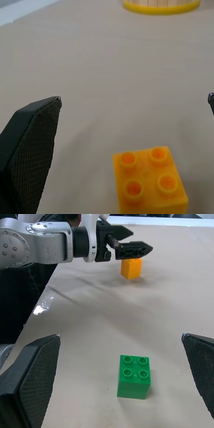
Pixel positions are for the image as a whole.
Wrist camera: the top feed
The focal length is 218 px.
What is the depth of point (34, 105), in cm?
8.2
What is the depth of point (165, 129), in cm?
16.1
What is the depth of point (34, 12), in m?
0.473
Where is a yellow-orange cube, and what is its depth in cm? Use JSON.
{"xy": [150, 182], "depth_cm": 11.1}
